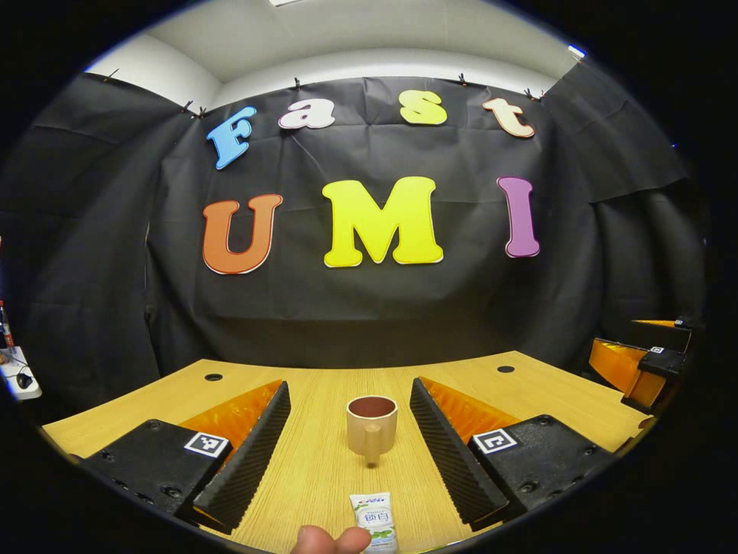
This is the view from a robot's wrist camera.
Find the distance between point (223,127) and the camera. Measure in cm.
68.4 cm.
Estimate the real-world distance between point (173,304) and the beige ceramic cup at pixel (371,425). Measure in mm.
749 mm.
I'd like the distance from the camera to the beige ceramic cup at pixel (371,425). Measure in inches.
9.4 in.
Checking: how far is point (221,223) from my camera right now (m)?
0.665 m.
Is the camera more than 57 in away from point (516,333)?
No.
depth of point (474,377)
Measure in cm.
51.1 cm.
